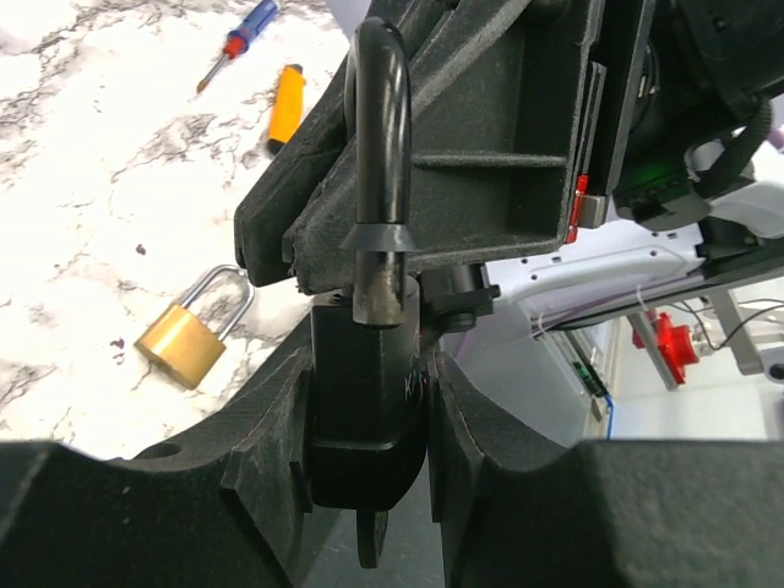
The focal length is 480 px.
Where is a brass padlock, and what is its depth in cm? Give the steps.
Pixel: (178, 343)
Edge pixels: (177, 300), (224, 337)
Span in the image = sqrt((224 - 177)^2 + (337 - 300)^2) = 60 px
Real span ≈ 4.9 cm
Distance = focal length * real span / span in the image = 480 * 4.9 / 60 = 39.2 cm
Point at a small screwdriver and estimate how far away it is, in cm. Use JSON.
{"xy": [243, 36], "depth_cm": 50.5}
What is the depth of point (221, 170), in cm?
46.1
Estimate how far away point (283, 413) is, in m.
0.094
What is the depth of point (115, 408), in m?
0.342
